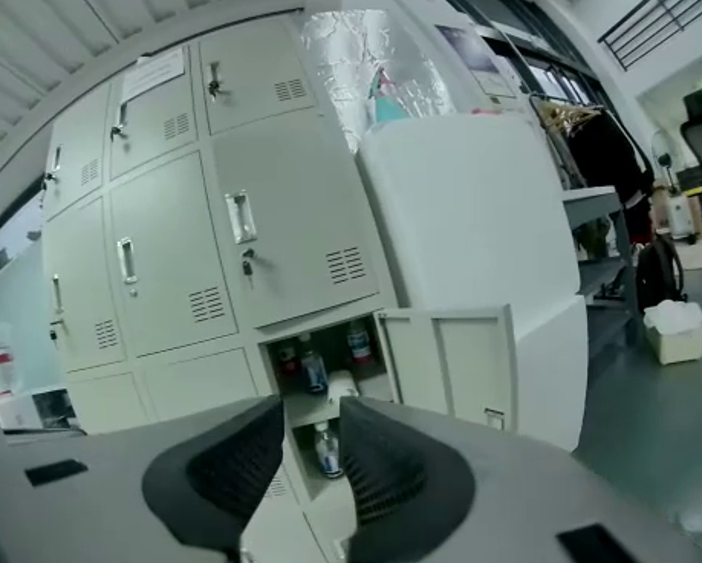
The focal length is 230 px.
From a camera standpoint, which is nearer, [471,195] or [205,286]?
[205,286]

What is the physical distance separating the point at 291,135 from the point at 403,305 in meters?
0.45

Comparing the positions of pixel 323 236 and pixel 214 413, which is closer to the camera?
pixel 214 413

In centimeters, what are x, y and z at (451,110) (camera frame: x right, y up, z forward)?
(33.8, 52.6, 62.5)

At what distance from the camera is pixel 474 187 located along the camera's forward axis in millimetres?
477

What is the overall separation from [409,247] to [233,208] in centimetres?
35.6

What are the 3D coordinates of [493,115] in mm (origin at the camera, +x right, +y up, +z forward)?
(392, 426, 505)

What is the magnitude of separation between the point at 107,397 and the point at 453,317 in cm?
77.6

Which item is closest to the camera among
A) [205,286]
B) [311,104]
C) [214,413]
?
[214,413]

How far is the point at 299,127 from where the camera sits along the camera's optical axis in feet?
1.50

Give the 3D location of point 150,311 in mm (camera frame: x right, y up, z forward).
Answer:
(-427, -67, 381)

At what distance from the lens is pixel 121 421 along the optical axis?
347mm

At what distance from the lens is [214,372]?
407 millimetres

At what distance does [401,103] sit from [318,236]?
0.43 m

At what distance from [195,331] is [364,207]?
44.2 centimetres

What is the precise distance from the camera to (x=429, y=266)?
0.45 m

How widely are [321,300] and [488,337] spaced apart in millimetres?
289

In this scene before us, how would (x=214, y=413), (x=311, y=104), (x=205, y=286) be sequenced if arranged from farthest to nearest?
(x=311, y=104) → (x=205, y=286) → (x=214, y=413)

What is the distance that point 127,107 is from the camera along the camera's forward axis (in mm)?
372

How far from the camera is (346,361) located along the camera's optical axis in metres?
0.73

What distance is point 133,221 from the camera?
1.238 feet

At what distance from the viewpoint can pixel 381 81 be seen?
1.689ft

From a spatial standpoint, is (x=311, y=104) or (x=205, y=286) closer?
(x=205, y=286)
